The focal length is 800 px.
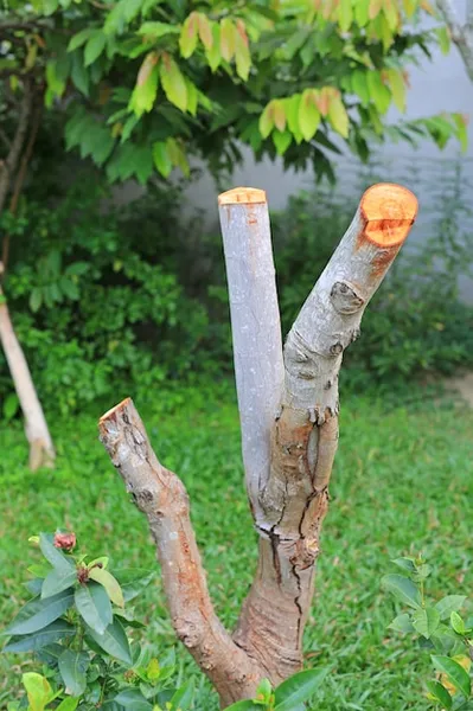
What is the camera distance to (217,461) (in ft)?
12.5

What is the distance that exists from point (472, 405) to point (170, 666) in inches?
149

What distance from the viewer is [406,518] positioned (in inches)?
127

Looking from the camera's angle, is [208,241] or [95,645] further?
[208,241]

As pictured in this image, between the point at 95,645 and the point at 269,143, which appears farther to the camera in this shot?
the point at 269,143

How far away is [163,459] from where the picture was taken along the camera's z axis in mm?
3855

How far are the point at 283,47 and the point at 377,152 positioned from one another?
7.93 ft

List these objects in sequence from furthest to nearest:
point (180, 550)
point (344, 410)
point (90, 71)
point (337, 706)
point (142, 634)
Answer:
point (344, 410) → point (90, 71) → point (142, 634) → point (337, 706) → point (180, 550)

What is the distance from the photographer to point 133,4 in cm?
261

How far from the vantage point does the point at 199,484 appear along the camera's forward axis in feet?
11.8

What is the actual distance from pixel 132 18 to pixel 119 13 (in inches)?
2.0

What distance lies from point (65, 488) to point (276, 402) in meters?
2.33

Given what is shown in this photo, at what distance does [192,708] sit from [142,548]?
42.9 inches

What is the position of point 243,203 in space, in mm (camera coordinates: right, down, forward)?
(13, -276, 1444)

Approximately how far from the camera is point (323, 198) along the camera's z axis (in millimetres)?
5645

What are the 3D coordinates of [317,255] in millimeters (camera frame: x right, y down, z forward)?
(533, -662, 5273)

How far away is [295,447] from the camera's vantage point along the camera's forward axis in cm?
148

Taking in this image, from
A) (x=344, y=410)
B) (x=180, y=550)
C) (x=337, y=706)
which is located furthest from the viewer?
(x=344, y=410)

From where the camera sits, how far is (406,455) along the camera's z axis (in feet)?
12.9

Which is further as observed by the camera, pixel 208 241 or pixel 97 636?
pixel 208 241

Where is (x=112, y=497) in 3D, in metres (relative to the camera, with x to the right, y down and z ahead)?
(-0.54, 0.62, 3.49)

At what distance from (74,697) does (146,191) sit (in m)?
4.47

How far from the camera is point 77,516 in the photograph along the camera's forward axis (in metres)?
3.32
